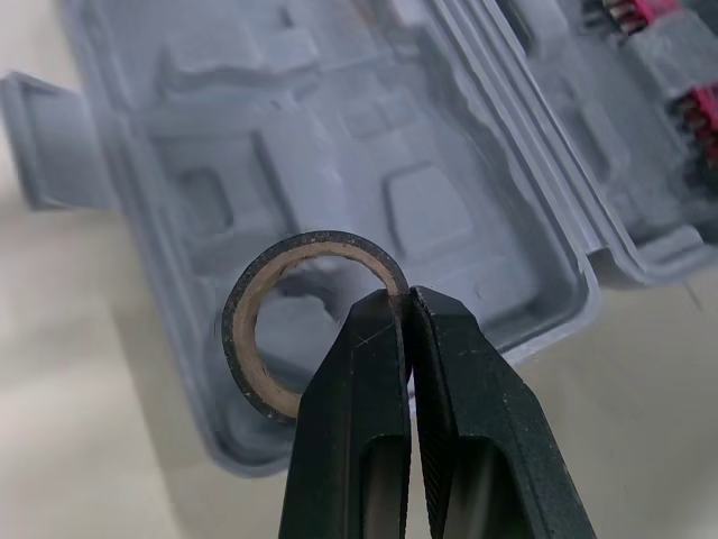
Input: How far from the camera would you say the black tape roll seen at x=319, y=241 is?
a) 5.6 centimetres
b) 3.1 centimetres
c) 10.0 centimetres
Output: c) 10.0 centimetres
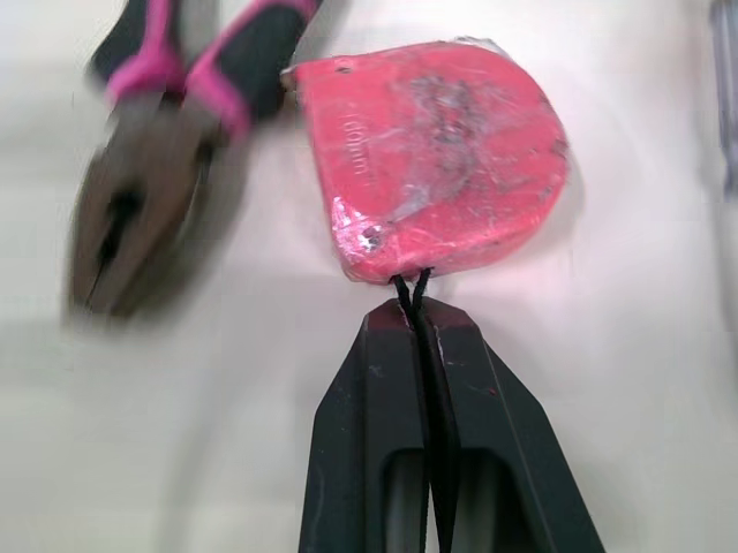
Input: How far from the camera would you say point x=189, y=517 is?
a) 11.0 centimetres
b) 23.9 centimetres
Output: a) 11.0 centimetres
